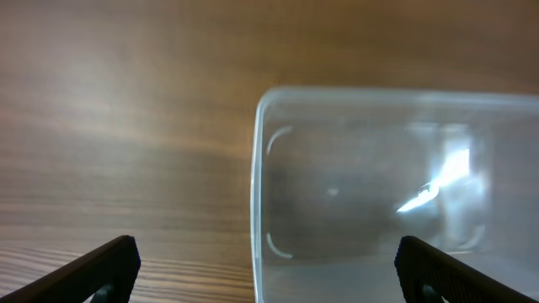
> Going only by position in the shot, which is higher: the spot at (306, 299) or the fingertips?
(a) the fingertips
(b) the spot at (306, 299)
a
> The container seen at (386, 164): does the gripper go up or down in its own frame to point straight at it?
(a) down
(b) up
a
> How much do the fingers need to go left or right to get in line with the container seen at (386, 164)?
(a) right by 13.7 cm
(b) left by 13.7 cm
a
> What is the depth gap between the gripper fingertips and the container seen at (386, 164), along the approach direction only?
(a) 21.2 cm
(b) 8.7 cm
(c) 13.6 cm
a
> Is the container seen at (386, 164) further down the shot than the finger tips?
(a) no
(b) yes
a
